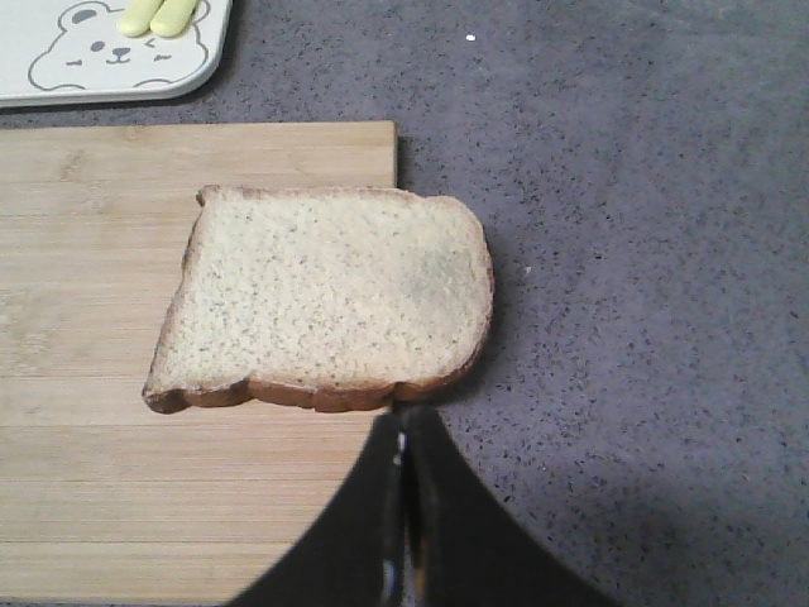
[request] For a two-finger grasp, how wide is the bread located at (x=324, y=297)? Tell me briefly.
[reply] The physical width of the bread located at (x=324, y=297) comes out to 13.7 centimetres.
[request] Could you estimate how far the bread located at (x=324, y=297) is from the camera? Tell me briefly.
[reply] The distance from the camera to the bread located at (x=324, y=297) is 26.7 centimetres.
